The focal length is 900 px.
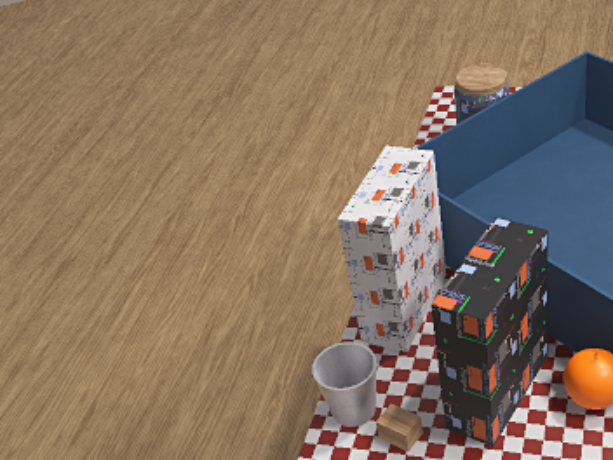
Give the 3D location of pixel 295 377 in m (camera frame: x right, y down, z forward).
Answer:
(-0.026, 0.344, 2.108)

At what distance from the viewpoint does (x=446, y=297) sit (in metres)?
0.900

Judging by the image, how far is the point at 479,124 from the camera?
131.0 centimetres

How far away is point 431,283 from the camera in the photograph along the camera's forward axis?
1.167 metres

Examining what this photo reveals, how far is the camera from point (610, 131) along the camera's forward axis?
1.413 m

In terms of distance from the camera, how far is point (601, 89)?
139.1 cm

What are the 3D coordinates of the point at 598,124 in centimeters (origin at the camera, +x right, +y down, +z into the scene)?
(46.8, -16.9, 143.4)

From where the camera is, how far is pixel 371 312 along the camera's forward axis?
110.5cm

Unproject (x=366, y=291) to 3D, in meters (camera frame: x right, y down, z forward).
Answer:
(0.072, 0.074, 1.085)

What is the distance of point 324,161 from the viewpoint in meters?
2.799

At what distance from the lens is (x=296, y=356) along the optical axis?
85.06 inches

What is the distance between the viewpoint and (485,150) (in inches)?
52.85
